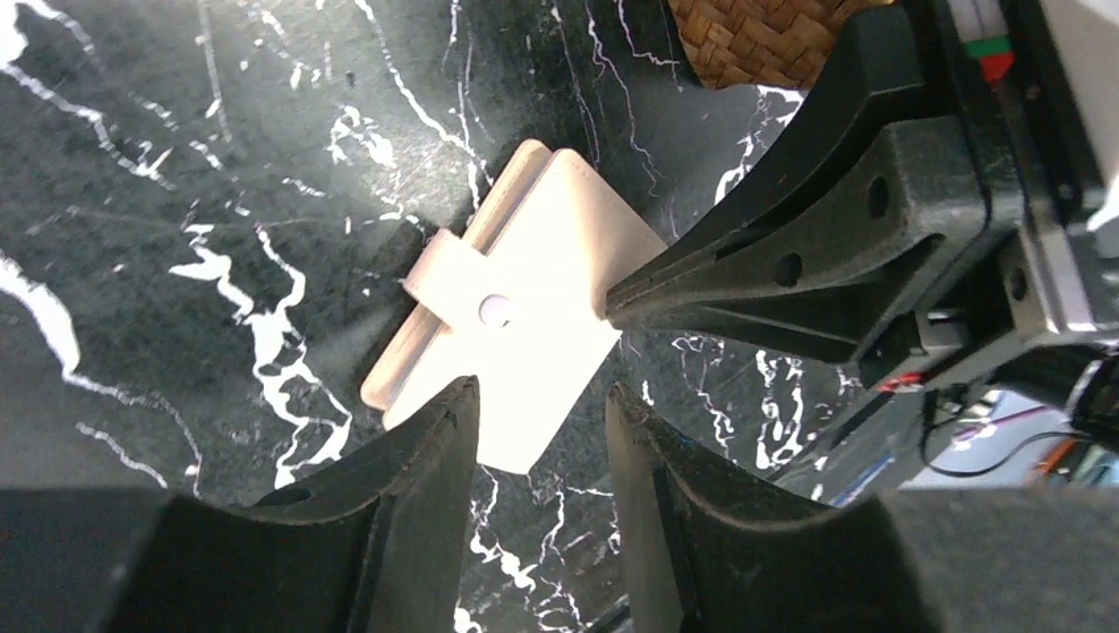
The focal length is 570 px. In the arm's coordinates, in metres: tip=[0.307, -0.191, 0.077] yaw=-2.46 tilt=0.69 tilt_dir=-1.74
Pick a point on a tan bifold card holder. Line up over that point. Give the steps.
Tan bifold card holder: pixel (507, 284)
Where the gripper would land: (469, 327)
Offset right in the image ≈ 0.004 m
Offset up in the image ≈ 0.020 m
Image right, in the arm's axes = (cos(yaw), sin(yaw)) = (cos(-2.46), sin(-2.46)) = (-0.777, -0.630)
Image up, in the arm's axes = (-sin(yaw), cos(yaw)) = (0.630, -0.777)
Move = offset right · image right + offset up · image up = 0.004 · (-0.777, -0.630) + 0.020 · (0.630, -0.777) = (0.009, -0.018) m
New position = tip + move = (0.307, -0.191) + (0.009, -0.018) = (0.316, -0.209) m
Distance to move = √(0.009² + (-0.018)²) = 0.02012 m
Lined up before the move (within 0.02 m)? 0.02012 ≥ 0.02, so no
